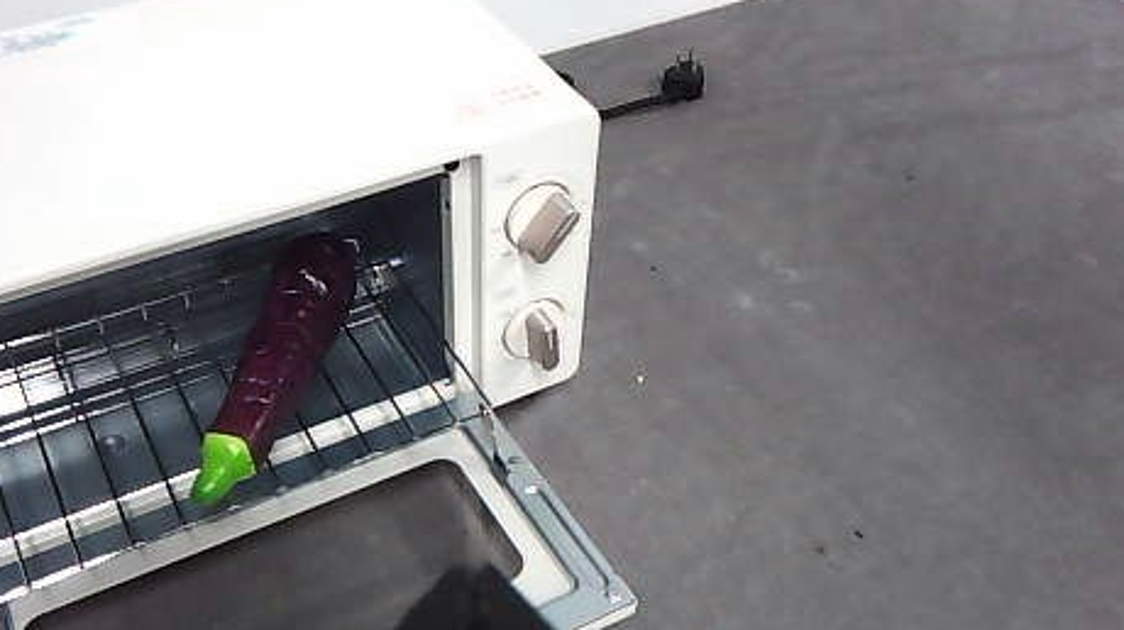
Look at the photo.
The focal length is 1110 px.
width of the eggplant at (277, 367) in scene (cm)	3
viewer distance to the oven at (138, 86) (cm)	53
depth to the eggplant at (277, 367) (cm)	53
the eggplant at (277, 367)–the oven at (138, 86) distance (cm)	15
